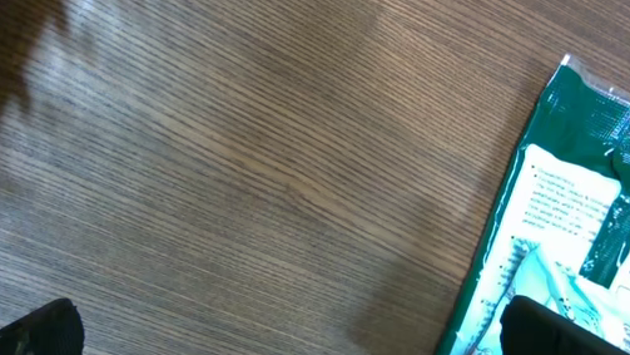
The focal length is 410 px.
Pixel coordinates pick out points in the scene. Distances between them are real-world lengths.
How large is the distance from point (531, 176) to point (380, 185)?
0.075m

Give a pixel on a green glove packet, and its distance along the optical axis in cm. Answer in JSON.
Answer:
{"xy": [606, 251], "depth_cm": 20.9}

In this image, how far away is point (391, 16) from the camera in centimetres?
19.5

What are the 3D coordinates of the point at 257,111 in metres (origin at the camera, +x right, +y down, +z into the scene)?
(-0.027, -0.030, 0.185)

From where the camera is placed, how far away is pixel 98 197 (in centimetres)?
17.3

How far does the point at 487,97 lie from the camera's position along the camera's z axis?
0.207 meters

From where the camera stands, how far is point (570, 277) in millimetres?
205

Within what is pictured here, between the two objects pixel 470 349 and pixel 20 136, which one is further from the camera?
pixel 470 349

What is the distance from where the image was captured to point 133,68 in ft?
0.569

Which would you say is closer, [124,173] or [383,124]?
[124,173]

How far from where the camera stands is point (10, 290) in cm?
16.8

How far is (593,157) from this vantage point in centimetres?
20.9

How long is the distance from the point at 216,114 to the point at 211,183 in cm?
3.1

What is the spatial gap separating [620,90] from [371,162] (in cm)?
14.3

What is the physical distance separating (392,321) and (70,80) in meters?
0.186

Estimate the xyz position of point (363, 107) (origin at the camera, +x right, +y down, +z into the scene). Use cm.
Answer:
(2.3, -3.3, 19.5)

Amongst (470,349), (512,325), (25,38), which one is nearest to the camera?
(512,325)

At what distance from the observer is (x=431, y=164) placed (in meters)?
0.203
